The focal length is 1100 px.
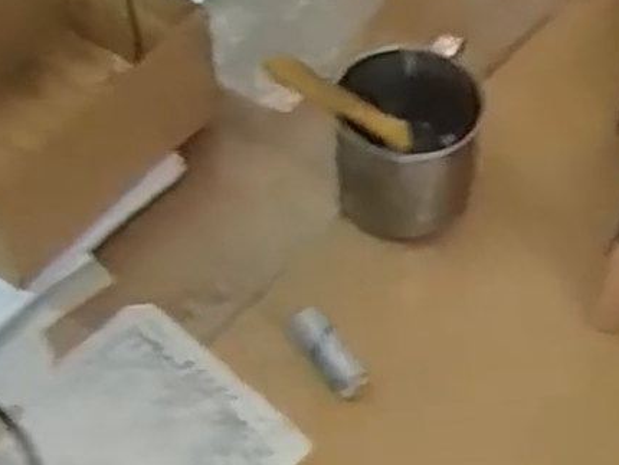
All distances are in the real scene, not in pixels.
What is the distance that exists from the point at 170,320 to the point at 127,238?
7.9 centimetres

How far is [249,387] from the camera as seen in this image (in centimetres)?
64.7

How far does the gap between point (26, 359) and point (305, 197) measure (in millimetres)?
209

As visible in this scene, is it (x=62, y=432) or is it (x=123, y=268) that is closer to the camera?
(x=62, y=432)

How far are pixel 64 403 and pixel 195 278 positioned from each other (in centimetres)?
11.5

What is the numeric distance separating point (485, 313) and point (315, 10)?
0.947ft

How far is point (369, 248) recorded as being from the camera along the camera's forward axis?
0.707 m

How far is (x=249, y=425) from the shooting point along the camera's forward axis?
0.636m

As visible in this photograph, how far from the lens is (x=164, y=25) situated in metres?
0.728

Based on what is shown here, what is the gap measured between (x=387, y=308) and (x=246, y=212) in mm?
119

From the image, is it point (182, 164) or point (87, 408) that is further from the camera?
point (182, 164)

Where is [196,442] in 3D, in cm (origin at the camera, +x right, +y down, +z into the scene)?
(-6.5, 12.1, 63.0)

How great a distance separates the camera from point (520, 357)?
65.1 centimetres

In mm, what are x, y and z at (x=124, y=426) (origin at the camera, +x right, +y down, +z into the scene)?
(-108, 113, 636)

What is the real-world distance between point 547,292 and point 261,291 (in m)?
0.175

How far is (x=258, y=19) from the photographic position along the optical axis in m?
0.835

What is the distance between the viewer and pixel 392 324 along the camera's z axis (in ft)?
2.203

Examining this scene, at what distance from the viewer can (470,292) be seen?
0.671 metres

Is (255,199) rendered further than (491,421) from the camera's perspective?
Yes

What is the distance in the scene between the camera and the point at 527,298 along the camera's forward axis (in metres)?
0.662

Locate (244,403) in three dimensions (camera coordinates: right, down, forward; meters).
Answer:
(-0.038, 0.101, 0.642)
